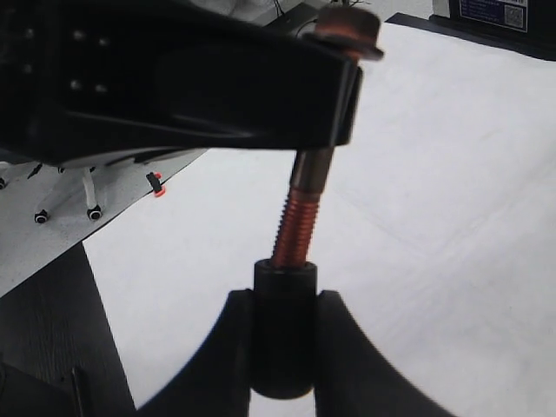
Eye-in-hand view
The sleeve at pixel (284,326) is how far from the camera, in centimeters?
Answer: About 10.4 cm.
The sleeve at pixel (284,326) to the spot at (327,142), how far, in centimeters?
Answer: About 4.7 cm.
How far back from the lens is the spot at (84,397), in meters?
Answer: About 0.443 m.
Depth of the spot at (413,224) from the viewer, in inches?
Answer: About 17.3 in.
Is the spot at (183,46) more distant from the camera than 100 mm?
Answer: No.
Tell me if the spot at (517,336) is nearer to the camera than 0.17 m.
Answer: No.
